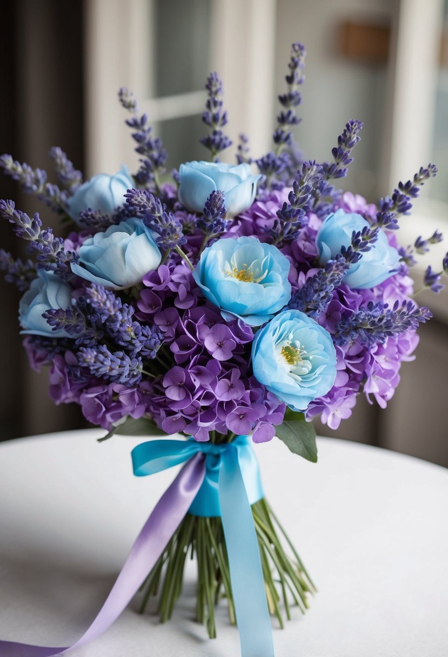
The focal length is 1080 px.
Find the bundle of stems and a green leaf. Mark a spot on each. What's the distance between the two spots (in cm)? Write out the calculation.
Bundle of stems: at (218, 570), depth ≈ 78.9 cm
Green leaf: at (134, 429), depth ≈ 76.5 cm
Difference in the image plane ≈ 12.1 cm
Depth difference = 78.9 - 76.5 = 2.4 cm
Straight-line distance = sqrt(difference in the image plane^2 + depth difference^2) = sqrt(12.1^2 + 2.4^2) = 12.3 cm
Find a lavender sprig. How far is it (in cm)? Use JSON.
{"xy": [284, 120], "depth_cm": 76.4}
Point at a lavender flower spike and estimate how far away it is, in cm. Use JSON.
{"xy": [215, 118], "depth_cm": 75.9}
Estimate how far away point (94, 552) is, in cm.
83.9
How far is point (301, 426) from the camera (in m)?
0.717
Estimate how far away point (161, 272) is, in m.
0.679
